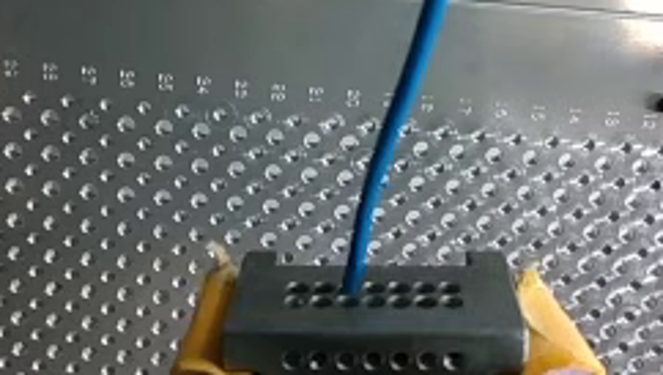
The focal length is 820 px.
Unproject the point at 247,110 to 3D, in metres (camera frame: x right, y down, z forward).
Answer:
(-0.045, -0.041, 0.444)

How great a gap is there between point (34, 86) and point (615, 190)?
31.8cm

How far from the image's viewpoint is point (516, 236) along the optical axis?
46.2 cm

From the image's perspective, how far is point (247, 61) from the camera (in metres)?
0.43

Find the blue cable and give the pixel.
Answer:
(406,80)

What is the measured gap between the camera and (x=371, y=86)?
43.7cm

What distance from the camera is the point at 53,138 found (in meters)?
0.45

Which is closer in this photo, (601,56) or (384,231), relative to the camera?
(601,56)

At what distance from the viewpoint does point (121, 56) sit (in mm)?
436

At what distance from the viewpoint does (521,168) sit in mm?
449

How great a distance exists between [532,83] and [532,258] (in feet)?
0.33

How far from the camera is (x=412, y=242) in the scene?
18.28 inches

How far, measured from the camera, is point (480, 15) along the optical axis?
1.390ft

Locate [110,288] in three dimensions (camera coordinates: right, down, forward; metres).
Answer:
(-0.126, 0.058, 0.478)

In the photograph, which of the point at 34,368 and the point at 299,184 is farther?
the point at 34,368

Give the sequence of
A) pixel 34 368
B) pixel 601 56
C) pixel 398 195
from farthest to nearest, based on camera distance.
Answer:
pixel 34 368 → pixel 398 195 → pixel 601 56

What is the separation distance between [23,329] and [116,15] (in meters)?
0.19

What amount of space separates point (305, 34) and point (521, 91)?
11.9 cm
